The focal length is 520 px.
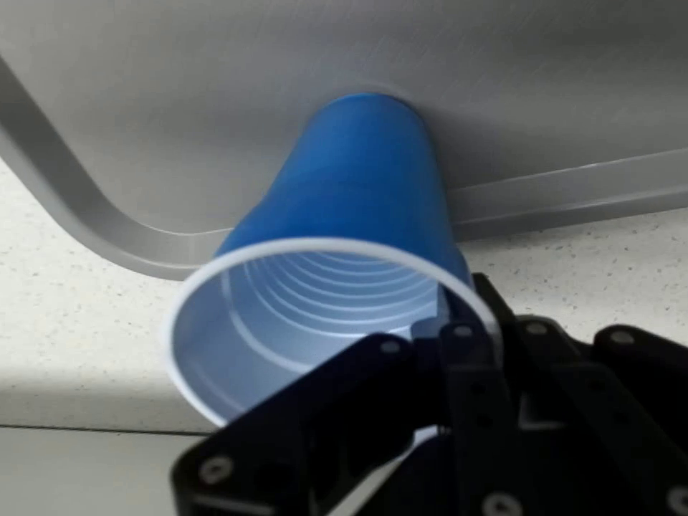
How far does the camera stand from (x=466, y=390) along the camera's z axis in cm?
9.3

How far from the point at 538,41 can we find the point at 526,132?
0.04 m

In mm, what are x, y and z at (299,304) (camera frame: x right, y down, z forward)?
(-17, 18, 200)

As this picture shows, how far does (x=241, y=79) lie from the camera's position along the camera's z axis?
0.21 m

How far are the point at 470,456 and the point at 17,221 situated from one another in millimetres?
284

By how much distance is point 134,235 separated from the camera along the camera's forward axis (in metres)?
0.27

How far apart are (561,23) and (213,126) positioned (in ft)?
0.48

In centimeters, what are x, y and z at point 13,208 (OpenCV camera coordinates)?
(-16.9, -2.6, 27.7)

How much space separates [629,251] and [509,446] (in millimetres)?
221

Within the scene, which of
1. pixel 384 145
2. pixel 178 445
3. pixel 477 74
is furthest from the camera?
pixel 178 445

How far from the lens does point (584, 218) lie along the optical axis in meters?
0.23

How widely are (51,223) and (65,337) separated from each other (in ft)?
0.34

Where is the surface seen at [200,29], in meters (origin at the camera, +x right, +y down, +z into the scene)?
(-0.054, -0.087, 0.201)

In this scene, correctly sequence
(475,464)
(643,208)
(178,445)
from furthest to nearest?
(178,445) > (643,208) > (475,464)

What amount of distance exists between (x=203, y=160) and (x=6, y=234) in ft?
0.43

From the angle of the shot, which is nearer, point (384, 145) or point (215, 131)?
point (384, 145)

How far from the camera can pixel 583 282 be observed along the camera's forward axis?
0.28 meters

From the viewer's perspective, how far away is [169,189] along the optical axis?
0.841 ft

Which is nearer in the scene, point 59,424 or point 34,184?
point 34,184

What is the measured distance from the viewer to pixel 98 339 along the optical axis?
0.35 m

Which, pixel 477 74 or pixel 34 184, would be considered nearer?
pixel 477 74

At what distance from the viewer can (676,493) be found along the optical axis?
6.9 centimetres

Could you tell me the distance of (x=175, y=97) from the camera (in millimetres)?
222
